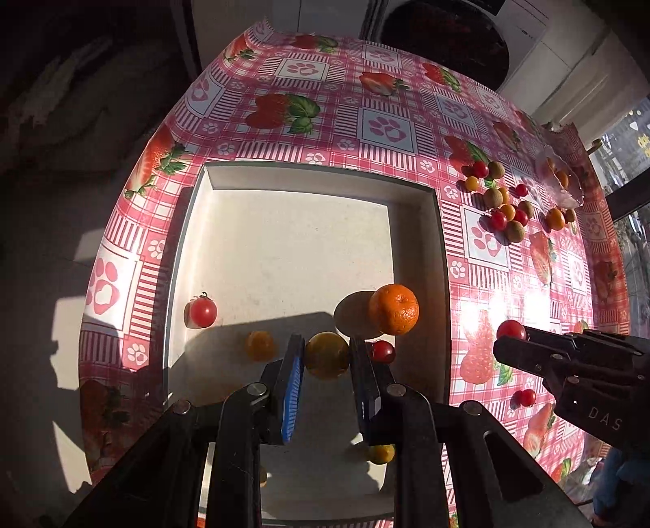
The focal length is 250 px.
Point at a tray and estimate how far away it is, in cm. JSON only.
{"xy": [309, 179], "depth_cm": 21.0}
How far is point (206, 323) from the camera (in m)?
0.172
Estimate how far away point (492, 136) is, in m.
0.311
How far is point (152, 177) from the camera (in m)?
0.184
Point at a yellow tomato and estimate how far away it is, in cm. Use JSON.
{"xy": [327, 355], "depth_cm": 11.0}
